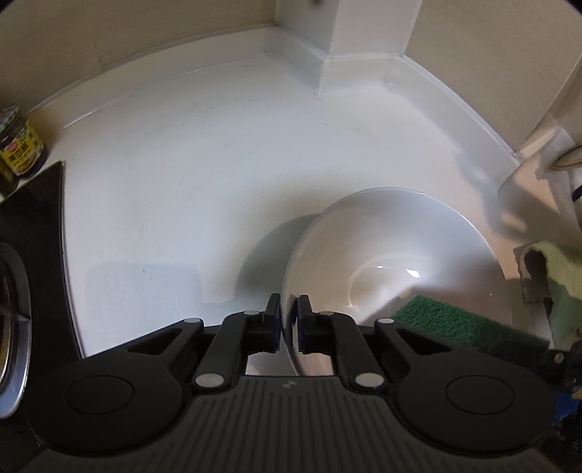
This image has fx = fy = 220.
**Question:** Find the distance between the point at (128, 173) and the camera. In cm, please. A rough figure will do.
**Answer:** 20

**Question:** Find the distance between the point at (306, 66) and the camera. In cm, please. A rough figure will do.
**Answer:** 28

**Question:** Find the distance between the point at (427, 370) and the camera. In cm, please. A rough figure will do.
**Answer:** 5

